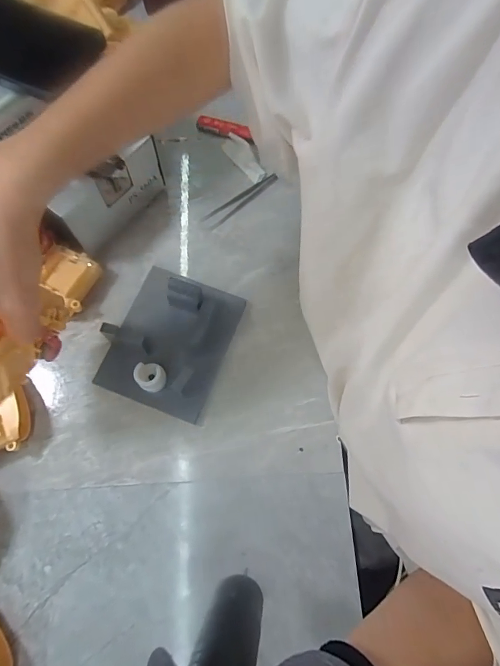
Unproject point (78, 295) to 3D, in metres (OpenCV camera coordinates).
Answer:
(-0.172, -0.038, 0.404)

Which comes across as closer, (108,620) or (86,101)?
(86,101)

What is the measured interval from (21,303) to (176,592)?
26.9 centimetres

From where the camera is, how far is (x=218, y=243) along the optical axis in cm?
45.5

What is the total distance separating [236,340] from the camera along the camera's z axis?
0.41m

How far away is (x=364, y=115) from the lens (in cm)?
24.3

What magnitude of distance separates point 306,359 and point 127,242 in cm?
23.6

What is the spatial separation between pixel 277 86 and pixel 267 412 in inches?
10.73

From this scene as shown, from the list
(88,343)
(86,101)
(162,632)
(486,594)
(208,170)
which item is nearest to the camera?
(486,594)

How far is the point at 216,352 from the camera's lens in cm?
40.0

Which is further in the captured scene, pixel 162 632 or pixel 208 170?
pixel 208 170

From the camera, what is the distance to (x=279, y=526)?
1.181ft

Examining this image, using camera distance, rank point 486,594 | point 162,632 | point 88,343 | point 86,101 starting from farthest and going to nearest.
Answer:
point 88,343 → point 162,632 → point 86,101 → point 486,594

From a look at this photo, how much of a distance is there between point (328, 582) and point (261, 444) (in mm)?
127

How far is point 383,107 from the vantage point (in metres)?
0.23

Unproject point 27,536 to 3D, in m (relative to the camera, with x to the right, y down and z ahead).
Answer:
(-0.197, 0.180, 0.354)

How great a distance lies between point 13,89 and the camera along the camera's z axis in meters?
0.33

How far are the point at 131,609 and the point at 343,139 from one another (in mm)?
401

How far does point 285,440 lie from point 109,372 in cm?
18.2

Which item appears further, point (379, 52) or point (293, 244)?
point (293, 244)

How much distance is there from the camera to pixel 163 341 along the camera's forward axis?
1.313 ft

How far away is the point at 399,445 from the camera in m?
0.24

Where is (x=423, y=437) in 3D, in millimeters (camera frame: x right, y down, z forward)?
(95, 57, 220)
